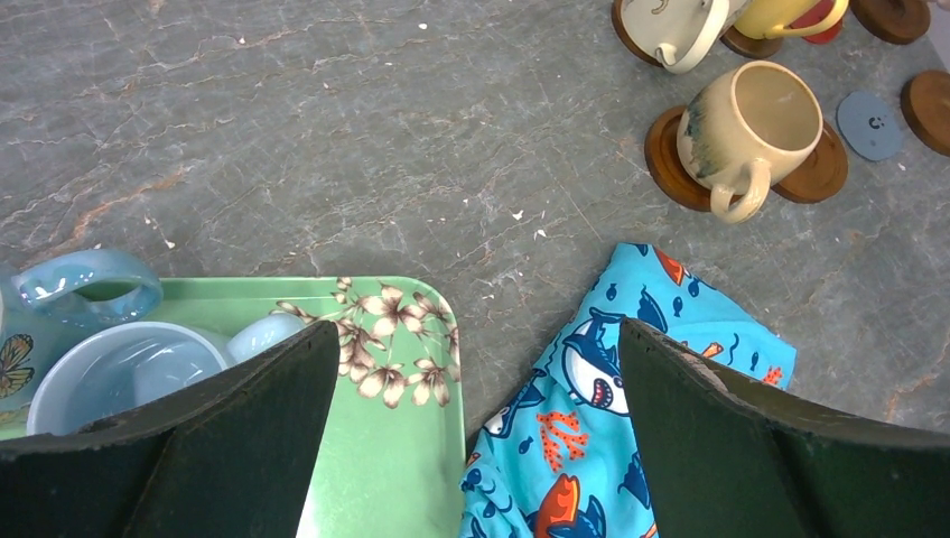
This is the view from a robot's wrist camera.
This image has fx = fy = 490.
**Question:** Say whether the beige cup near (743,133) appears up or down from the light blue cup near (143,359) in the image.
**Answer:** up

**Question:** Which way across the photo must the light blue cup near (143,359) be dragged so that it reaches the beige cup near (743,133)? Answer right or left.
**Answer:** right

